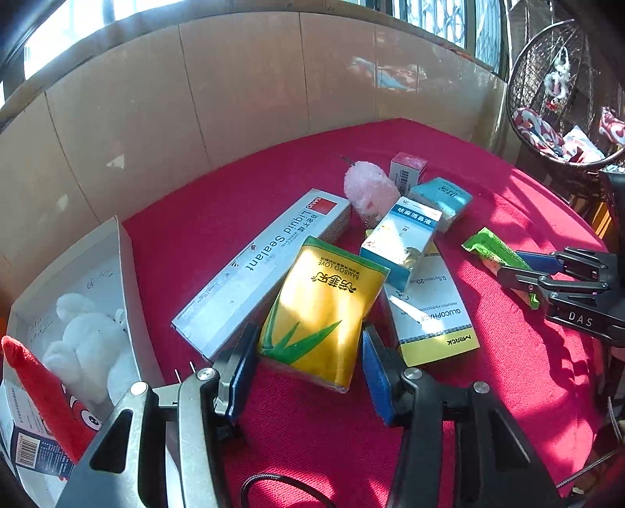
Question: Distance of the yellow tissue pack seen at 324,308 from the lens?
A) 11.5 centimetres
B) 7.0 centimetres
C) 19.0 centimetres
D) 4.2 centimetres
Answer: A) 11.5 centimetres

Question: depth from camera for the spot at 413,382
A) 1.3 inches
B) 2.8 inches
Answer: B) 2.8 inches

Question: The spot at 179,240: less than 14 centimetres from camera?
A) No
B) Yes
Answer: A) No

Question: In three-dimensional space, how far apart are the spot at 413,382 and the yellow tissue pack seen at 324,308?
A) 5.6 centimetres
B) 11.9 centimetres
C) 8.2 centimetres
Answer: A) 5.6 centimetres

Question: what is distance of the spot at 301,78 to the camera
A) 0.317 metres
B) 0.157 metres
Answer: A) 0.317 metres

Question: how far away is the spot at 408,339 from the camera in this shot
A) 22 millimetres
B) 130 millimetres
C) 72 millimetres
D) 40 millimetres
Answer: B) 130 millimetres

